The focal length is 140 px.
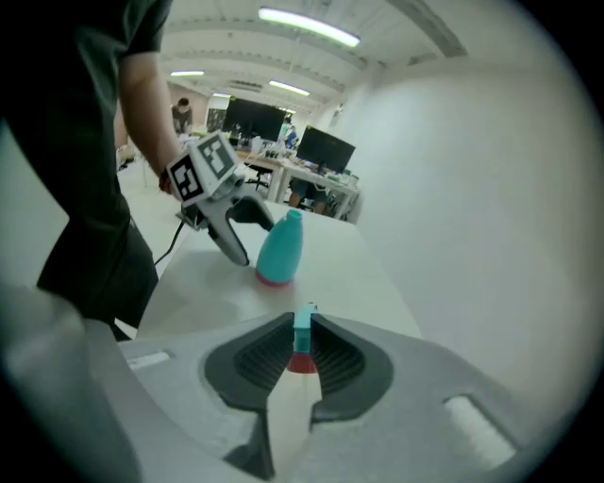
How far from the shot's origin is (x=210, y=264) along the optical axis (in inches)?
10.47

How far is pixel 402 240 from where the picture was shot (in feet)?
3.62

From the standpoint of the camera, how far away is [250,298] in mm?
246

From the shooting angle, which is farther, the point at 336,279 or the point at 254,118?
the point at 254,118

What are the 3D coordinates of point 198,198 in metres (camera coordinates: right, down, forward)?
(-0.148, -0.062, 0.168)

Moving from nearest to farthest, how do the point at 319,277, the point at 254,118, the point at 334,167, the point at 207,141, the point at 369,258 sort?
the point at 207,141 < the point at 319,277 < the point at 369,258 < the point at 254,118 < the point at 334,167

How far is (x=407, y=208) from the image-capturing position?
3.569 ft

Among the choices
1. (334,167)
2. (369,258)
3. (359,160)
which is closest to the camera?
(369,258)

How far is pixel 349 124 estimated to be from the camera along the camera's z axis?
78.96 inches

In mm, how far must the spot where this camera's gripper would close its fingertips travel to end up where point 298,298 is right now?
187

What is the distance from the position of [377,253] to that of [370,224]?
0.36m

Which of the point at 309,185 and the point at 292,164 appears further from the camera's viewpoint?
the point at 309,185

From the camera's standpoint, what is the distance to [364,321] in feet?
0.95

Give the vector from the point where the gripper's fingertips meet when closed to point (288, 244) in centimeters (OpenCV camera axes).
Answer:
(-1.9, -5.0, 12.7)

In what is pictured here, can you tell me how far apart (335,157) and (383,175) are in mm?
595

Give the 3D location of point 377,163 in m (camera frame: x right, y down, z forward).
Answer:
(0.890, -0.966, 1.493)

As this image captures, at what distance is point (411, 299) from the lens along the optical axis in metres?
0.91

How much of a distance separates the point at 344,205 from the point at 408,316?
1571 mm

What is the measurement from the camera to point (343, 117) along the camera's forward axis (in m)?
2.04

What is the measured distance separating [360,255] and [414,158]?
1273 mm

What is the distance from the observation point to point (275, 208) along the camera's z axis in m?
0.54

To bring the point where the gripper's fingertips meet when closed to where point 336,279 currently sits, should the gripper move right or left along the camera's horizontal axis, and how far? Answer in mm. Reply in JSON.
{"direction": "right", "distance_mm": 93}

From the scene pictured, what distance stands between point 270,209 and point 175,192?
1.175 feet

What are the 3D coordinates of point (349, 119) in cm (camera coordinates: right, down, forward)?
(79.0, -213.9, 194.2)

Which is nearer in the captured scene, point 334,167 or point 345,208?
point 334,167

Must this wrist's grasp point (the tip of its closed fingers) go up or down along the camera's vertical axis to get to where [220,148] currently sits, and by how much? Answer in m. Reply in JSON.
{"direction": "up", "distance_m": 0.196}

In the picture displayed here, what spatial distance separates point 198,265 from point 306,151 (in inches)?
63.90
